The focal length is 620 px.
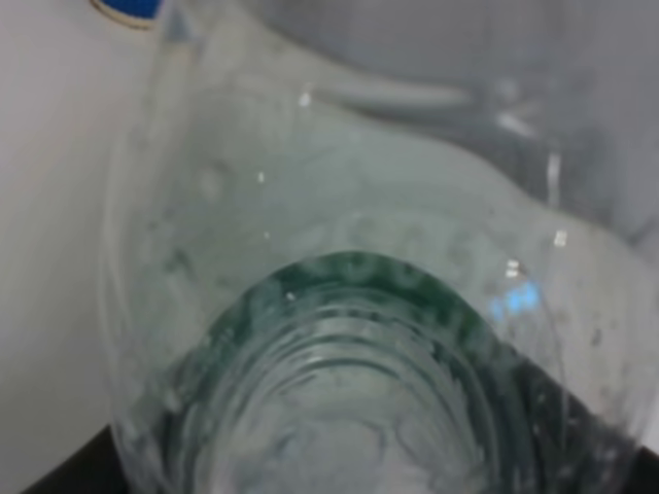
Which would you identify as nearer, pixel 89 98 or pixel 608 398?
pixel 608 398

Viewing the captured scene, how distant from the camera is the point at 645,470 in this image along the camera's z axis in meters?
0.093

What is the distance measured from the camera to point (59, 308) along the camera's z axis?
0.222 metres

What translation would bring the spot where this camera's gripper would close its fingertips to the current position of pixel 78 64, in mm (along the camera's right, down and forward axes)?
(-118, -116, 166)

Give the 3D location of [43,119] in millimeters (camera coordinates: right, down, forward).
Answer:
(-119, -55, 263)

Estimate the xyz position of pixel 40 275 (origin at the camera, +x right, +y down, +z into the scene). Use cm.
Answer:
(-10.4, 0.9, 22.7)

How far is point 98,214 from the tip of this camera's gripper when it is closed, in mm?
167

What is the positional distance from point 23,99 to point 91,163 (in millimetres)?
42

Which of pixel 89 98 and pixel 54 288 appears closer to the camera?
pixel 54 288

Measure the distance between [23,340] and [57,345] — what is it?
1.1cm

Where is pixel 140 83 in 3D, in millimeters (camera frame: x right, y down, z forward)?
(-86, -77, 289)

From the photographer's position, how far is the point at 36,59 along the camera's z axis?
0.280m

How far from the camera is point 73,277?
0.230 meters

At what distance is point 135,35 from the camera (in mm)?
305

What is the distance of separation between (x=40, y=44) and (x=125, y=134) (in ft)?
0.199

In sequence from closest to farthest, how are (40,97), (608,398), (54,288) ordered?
(608,398) → (54,288) → (40,97)

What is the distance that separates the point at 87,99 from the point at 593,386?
0.803 feet

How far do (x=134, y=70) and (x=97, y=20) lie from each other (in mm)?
37

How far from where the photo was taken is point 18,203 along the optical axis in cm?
24.0

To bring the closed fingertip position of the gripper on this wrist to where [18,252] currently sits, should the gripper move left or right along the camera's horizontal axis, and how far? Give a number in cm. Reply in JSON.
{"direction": "left", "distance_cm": 11.8}

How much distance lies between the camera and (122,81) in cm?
28.8

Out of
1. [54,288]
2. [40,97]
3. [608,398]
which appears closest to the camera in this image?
[608,398]

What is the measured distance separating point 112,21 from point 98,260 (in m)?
0.134

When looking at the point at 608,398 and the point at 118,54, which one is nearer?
the point at 608,398

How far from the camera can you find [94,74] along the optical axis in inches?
11.23

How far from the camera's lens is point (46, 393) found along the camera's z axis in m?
0.207
